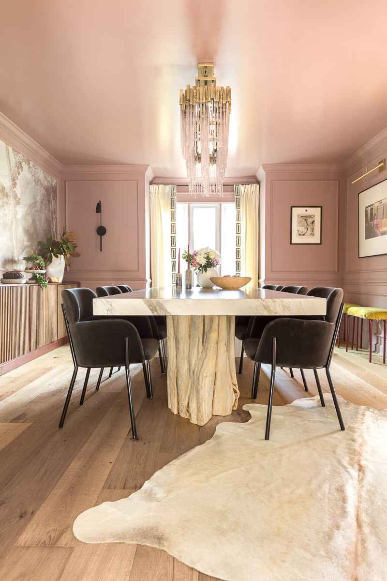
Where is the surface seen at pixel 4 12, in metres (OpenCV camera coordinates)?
(-1.22, -1.80, 2.23)

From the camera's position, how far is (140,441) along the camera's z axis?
6.01 feet

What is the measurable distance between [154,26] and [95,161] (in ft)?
10.2

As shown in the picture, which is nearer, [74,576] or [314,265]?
[74,576]

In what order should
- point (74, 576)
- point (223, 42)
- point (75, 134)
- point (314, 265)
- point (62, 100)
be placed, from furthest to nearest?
1. point (314, 265)
2. point (75, 134)
3. point (62, 100)
4. point (223, 42)
5. point (74, 576)

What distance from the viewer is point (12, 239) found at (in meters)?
3.92

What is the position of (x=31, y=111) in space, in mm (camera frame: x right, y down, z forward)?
(-1678, -1858, 3586)

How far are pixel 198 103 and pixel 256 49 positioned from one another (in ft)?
1.91

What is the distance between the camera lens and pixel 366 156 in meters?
4.57

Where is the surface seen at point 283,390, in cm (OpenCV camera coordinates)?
(70, 77, 268)

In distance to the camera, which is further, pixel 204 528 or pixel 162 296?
pixel 162 296

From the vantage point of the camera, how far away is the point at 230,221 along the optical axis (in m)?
6.12

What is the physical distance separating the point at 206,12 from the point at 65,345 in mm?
4086

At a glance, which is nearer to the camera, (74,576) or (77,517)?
(74,576)

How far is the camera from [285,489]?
1361 millimetres

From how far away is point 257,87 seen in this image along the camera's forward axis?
3168 mm

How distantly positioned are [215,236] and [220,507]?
520 cm

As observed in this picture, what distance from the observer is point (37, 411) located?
2.29 m

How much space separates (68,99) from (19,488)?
3.34 metres

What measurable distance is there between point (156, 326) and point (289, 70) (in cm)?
242

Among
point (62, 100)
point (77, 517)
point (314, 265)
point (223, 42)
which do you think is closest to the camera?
point (77, 517)

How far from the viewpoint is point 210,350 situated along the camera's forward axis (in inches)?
81.0

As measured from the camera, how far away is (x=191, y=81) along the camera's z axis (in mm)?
3068
